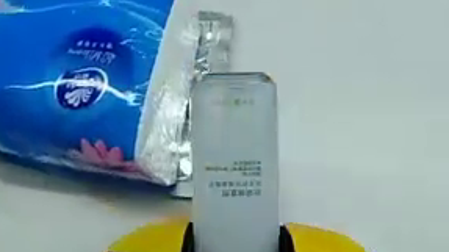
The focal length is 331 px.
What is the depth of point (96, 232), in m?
0.151
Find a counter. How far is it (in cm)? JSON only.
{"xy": [390, 10], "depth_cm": 21.1}
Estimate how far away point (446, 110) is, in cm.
16.7
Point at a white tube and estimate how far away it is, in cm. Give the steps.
Pixel: (236, 182)
Edges: (192, 195), (277, 194)
Apparent span = √((277 - 192)² + (195 - 194)²) = 85 px
Actual span ≈ 2.7 cm
Distance = focal length × actual span / apparent span = 331 × 2.7 / 85 = 10.5 cm
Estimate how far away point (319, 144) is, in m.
0.167
